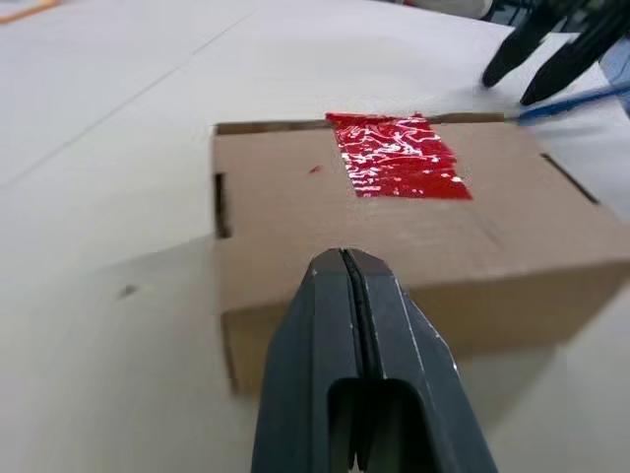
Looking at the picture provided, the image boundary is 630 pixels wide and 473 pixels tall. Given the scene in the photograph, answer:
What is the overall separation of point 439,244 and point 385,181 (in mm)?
33

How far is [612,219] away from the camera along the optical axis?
0.132 metres

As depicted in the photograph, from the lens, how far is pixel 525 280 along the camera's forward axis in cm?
11.6

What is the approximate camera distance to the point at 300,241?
11.5 cm

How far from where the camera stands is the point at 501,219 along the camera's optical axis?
129 millimetres

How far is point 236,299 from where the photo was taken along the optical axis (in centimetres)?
9.8

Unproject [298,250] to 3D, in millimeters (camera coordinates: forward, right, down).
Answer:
(112, -5, 4)

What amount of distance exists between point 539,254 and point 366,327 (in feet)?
0.268

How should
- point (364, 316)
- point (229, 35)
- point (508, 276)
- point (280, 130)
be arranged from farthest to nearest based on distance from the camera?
point (229, 35)
point (280, 130)
point (508, 276)
point (364, 316)

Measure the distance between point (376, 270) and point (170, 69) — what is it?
37.9cm

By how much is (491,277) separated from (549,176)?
0.227 ft

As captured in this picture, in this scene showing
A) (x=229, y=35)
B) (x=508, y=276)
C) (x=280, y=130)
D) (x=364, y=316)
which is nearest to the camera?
(x=364, y=316)

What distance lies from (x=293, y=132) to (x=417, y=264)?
79mm

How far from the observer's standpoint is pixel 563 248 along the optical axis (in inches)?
4.73

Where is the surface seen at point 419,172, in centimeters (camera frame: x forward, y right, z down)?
(14.5, 3.9, -2.4)

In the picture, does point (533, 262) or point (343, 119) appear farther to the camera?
point (343, 119)

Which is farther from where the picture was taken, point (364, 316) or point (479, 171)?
point (479, 171)

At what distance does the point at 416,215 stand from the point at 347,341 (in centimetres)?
7.7

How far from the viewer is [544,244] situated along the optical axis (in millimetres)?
121

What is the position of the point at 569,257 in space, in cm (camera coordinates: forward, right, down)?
(11.7, 7.7, 0.6)

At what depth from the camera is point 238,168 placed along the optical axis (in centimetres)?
13.9

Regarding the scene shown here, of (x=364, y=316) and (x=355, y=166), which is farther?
(x=355, y=166)

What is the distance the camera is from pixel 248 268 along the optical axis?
0.106 meters
